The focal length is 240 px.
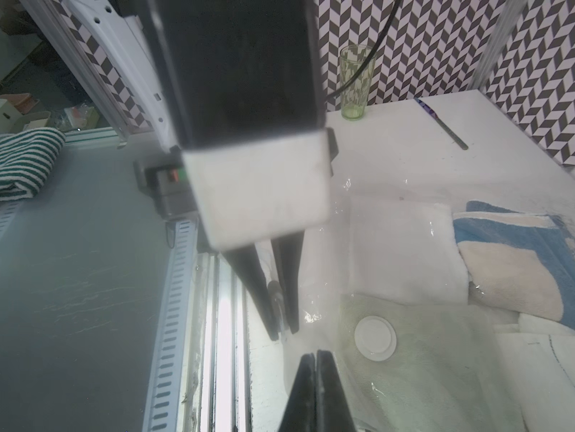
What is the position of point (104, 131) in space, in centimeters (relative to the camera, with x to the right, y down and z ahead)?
(-50.4, -21.5, 67.5)

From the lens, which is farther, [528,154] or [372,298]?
[528,154]

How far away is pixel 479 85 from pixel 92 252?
103.5cm

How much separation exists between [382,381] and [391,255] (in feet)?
0.579

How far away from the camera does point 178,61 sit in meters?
0.044

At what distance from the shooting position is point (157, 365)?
34.1cm

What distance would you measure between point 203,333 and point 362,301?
0.244m

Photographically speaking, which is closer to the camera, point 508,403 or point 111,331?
point 508,403

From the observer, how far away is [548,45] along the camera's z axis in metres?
0.520

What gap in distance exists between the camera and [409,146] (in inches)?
22.89

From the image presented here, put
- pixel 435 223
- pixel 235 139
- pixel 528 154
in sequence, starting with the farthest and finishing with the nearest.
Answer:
pixel 528 154, pixel 435 223, pixel 235 139

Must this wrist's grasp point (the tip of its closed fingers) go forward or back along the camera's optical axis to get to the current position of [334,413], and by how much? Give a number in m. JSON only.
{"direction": "back", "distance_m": 0.033}

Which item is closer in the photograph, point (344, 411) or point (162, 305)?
point (344, 411)

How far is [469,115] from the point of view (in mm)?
645

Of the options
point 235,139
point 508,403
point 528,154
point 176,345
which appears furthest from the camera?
point 528,154

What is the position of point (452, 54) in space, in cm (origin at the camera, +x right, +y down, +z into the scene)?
(43.7, -39.7, 63.7)

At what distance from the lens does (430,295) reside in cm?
36.0

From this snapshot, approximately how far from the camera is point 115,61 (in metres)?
0.306

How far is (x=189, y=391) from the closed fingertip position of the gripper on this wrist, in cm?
31.4

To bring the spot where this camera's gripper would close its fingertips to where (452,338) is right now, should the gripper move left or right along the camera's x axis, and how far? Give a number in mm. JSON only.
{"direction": "right", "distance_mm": 213}

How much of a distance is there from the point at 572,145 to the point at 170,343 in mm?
835

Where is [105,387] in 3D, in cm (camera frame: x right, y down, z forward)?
(-24.8, 21.9, 33.0)

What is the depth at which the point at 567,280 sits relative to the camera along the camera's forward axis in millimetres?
348

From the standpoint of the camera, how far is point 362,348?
0.329m

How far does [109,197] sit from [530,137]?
98.1cm

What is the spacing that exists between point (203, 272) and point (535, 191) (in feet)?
2.181

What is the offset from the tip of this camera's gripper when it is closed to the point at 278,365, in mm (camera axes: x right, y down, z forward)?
(-19, 141, 239)
